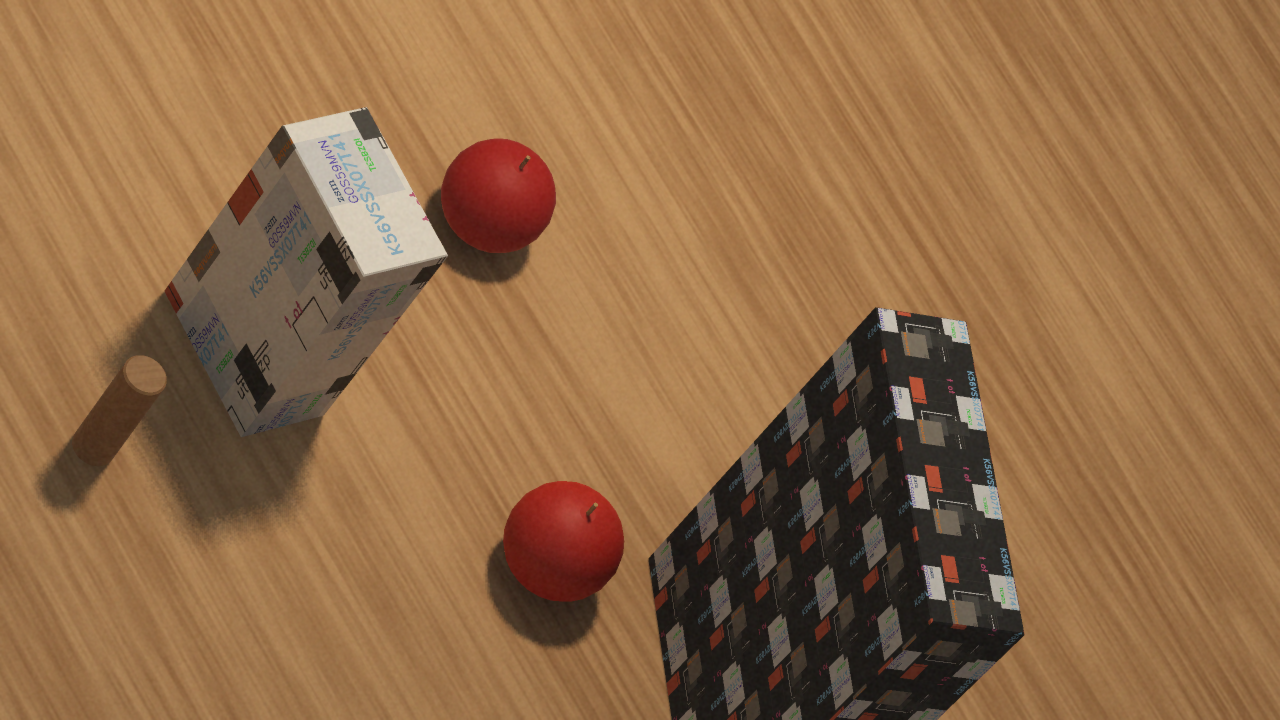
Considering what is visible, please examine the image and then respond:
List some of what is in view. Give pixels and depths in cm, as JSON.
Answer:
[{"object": "cylinder", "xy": [119, 410], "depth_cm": 280.9}]

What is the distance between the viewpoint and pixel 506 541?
2.918m

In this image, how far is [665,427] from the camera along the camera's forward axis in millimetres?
3047

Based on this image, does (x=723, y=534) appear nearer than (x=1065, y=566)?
Yes

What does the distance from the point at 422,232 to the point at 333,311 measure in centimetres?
6.3

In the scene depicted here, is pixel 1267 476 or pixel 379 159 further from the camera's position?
pixel 1267 476

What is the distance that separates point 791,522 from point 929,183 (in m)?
0.459

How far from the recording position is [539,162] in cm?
303.2

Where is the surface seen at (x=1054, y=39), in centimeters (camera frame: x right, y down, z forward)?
(26.2, -20.3, 336.3)

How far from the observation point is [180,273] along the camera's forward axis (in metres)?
2.918

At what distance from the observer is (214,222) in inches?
113.43

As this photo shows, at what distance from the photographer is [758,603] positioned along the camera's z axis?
2863 millimetres

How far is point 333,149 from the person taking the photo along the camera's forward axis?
2818mm

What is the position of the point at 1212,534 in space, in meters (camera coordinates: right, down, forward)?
(0.344, 0.105, 3.197)

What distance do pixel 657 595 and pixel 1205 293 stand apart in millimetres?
506

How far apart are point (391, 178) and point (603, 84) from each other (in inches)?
14.38

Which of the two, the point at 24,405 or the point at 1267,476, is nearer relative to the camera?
the point at 24,405

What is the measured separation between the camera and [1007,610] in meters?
2.718
